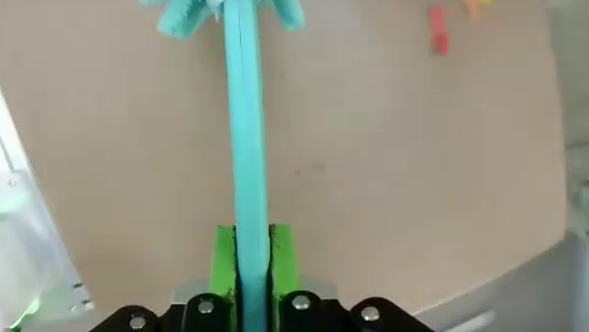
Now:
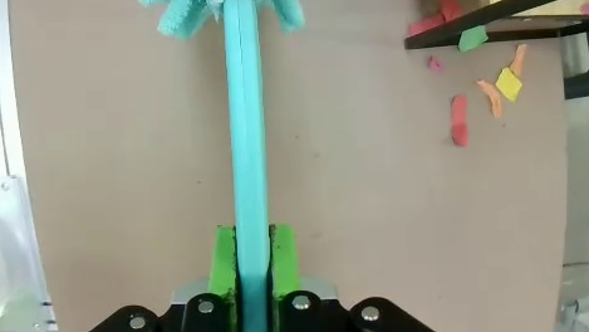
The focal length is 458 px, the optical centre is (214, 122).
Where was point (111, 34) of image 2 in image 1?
[80, 14]
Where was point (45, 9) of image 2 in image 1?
[10, 4]
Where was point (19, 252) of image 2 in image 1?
[41, 242]
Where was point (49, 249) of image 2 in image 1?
[69, 234]
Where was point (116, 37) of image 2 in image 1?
[85, 15]
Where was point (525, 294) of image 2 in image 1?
[534, 187]
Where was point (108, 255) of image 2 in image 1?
[127, 227]
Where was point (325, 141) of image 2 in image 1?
[312, 73]
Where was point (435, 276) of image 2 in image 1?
[442, 183]
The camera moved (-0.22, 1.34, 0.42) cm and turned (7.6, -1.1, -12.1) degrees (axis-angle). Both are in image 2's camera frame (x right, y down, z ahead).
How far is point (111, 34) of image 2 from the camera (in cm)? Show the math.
Match in image 1: (80, 14)
Lens distortion: too large to triangulate
Depth: about 44.1 cm
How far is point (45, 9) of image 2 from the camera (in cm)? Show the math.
Match in image 1: (10, 4)
Lens distortion: too large to triangulate
Depth: about 45.1 cm
